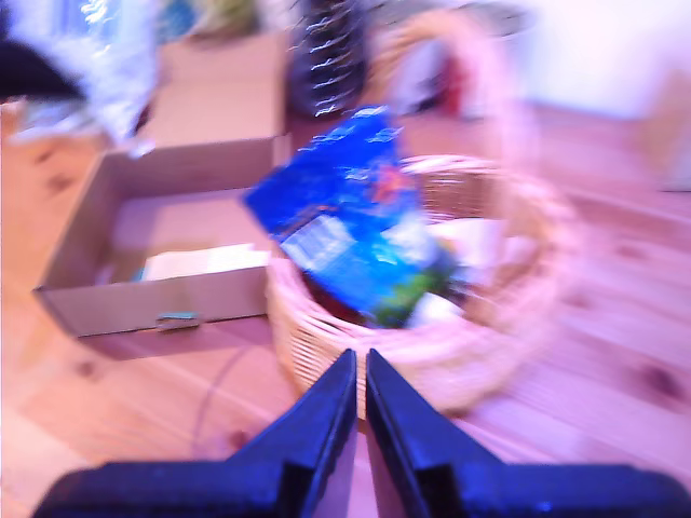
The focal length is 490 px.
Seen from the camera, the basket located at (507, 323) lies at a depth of 29.6 cm.
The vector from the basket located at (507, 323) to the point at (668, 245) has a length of 30.2 cm.
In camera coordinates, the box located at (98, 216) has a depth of 50.9 cm.
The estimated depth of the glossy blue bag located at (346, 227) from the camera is 32.7 cm.
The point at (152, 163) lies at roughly 54.9 cm from the camera.
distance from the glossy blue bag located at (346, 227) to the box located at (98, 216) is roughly 31.7 cm
